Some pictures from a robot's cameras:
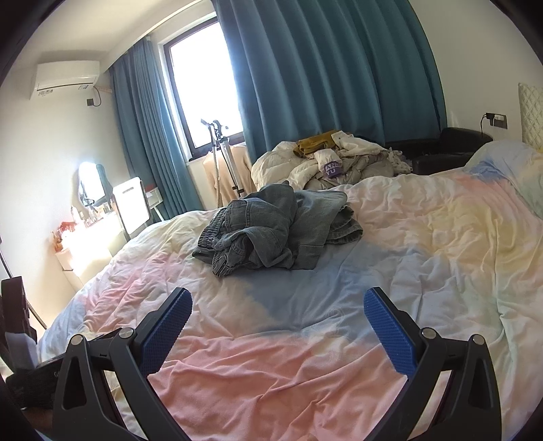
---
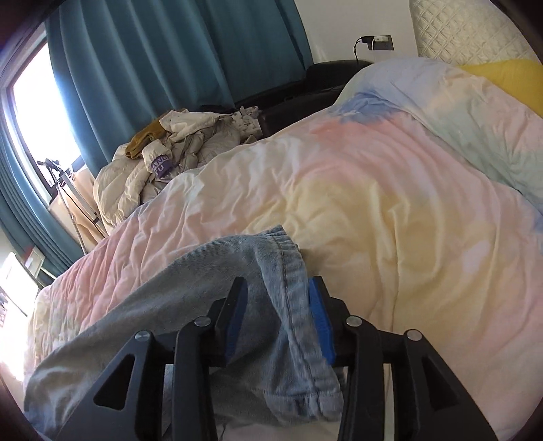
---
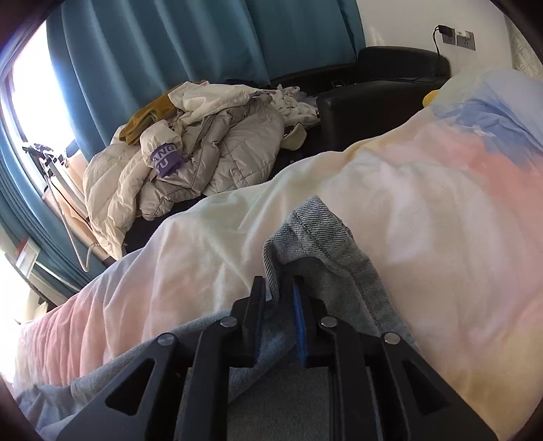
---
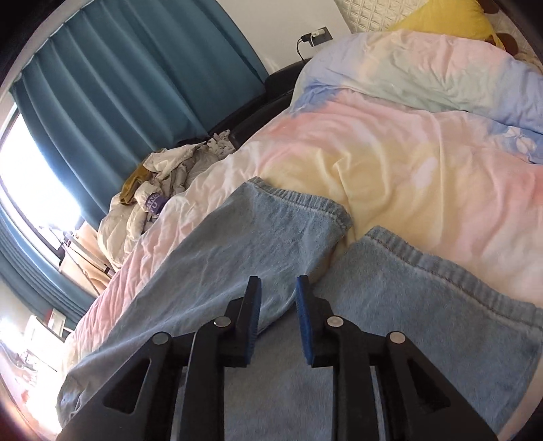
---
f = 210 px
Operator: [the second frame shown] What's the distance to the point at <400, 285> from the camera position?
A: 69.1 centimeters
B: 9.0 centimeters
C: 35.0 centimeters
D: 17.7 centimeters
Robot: D
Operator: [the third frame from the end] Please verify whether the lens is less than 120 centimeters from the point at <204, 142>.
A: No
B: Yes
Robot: B
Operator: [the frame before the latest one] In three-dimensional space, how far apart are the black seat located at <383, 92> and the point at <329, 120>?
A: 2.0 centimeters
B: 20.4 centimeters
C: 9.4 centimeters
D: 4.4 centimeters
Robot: B
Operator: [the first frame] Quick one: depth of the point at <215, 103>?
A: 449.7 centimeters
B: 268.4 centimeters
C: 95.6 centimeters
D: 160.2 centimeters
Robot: D
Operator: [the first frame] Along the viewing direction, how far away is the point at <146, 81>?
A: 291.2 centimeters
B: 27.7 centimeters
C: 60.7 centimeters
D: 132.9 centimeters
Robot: D
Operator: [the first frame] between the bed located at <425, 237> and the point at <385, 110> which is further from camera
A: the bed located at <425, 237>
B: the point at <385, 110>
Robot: B
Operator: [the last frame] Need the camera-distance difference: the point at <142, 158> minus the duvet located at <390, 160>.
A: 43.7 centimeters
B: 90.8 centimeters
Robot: B
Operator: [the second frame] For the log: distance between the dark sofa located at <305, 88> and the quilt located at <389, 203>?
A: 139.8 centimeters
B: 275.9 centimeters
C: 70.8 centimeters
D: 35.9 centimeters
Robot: A
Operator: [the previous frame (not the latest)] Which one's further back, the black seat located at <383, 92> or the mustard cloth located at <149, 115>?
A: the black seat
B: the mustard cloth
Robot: B
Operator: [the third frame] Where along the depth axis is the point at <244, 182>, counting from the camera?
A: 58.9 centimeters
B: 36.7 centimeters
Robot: A
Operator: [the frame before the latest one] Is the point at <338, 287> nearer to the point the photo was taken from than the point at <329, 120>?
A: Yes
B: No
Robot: A
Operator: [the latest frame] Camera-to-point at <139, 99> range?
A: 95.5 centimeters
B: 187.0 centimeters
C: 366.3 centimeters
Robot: A
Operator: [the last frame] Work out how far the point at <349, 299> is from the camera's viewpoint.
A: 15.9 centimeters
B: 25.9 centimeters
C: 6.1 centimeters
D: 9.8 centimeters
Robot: A
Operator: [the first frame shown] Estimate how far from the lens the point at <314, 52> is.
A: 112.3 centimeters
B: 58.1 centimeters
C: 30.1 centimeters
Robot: A
